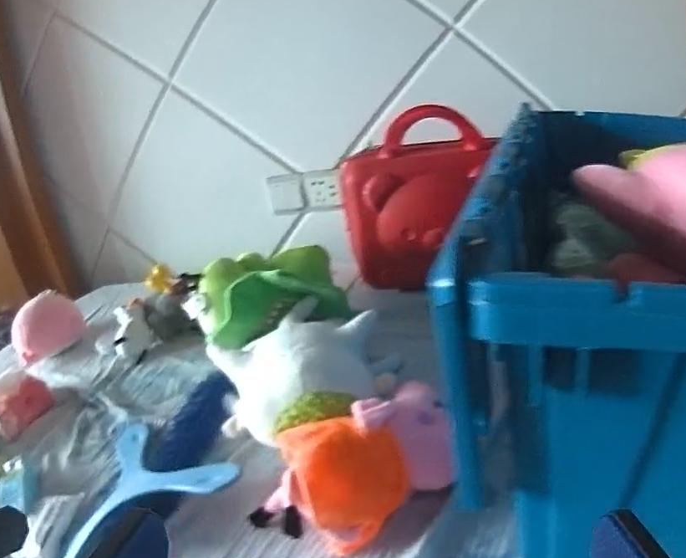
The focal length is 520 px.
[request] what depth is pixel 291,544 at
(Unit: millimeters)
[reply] 452 millimeters.
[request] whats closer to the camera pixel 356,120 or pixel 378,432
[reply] Pixel 378,432.
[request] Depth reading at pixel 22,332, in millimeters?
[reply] 872 millimeters.
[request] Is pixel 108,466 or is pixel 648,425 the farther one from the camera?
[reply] Pixel 108,466.
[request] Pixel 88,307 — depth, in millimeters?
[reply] 1131 millimeters.
